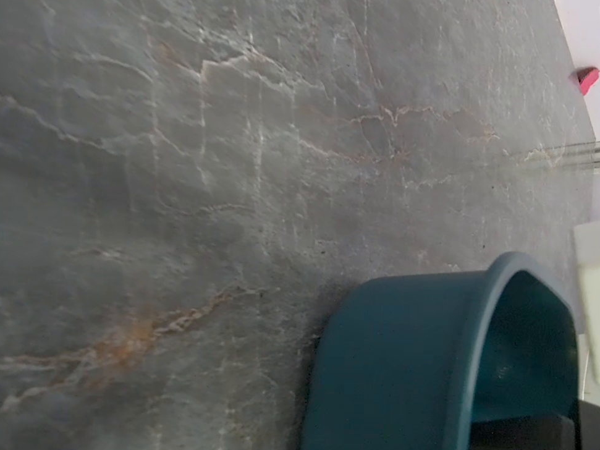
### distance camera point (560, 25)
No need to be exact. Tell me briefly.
Point (560, 25) is at a depth of 454 mm.

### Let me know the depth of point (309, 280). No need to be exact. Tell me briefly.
The depth at point (309, 280) is 152 mm.

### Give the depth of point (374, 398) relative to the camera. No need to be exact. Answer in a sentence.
The estimated depth of point (374, 398) from the camera is 123 mm.

